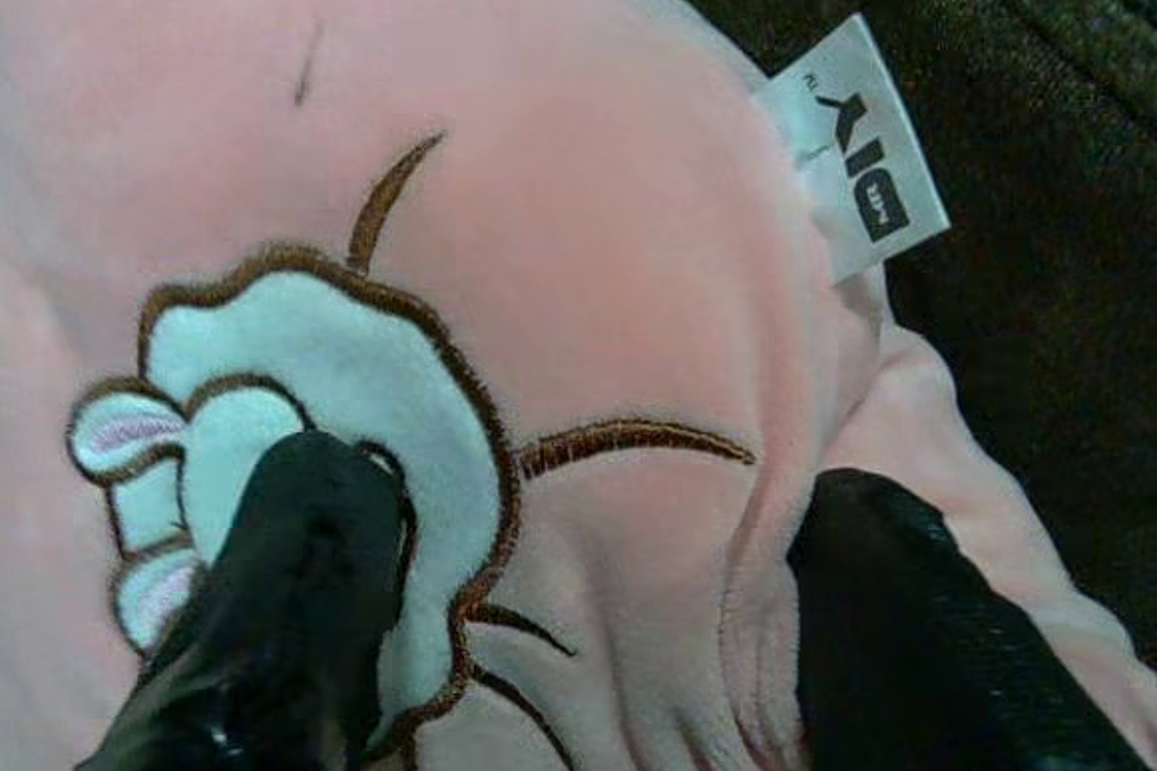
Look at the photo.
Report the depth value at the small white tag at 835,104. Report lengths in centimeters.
That's 10 centimeters.

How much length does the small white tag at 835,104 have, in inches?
Around 1 inch, longest side.

